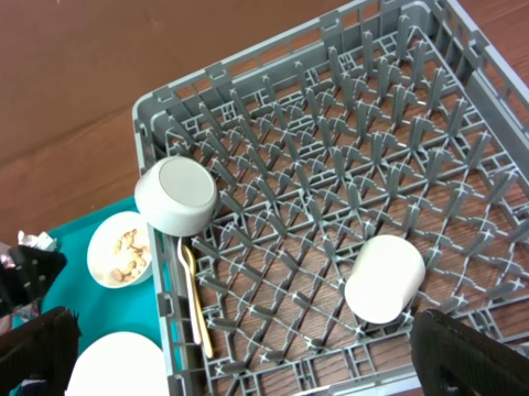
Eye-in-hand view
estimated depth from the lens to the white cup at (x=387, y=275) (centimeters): 35
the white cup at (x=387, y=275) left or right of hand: right
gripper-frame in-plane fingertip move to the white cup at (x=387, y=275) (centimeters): right: 14, down: 15
